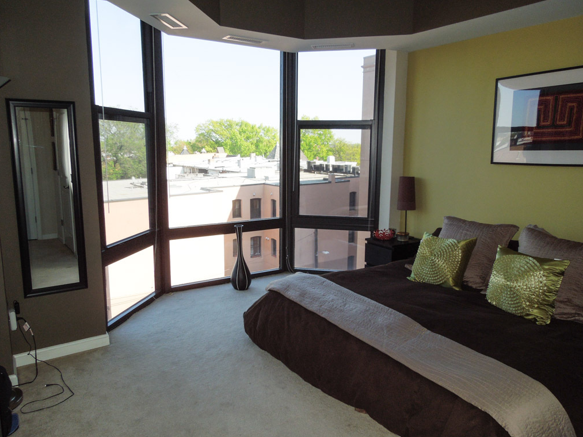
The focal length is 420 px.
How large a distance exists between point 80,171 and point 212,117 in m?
1.72

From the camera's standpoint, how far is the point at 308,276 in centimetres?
338

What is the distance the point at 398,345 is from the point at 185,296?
8.89 feet

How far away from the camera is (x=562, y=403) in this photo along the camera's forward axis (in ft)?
6.04

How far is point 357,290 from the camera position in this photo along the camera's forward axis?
3.08 metres

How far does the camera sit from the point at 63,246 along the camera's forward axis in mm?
3138

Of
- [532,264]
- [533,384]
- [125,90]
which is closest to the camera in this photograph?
[533,384]

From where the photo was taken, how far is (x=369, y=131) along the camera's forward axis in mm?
4792

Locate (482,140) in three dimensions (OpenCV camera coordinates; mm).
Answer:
(1778, -725, 3893)

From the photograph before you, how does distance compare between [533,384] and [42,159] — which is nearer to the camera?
[533,384]

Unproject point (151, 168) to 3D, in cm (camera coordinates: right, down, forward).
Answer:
(-138, -49, 413)

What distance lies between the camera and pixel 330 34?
4033 millimetres

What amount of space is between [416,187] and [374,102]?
1.07m

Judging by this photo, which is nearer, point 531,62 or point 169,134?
point 531,62

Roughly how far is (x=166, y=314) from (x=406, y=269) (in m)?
2.25

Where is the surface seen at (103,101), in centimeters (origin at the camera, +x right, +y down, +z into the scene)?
(-152, -95, 338)

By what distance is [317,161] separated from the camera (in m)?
4.92

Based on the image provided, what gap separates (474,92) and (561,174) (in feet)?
3.63

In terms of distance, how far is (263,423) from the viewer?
2417 mm

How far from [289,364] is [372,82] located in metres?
3.24

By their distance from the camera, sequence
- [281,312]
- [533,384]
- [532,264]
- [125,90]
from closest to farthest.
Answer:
[533,384]
[532,264]
[281,312]
[125,90]

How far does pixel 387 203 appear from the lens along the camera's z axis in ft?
15.5

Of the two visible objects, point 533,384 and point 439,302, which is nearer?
point 533,384
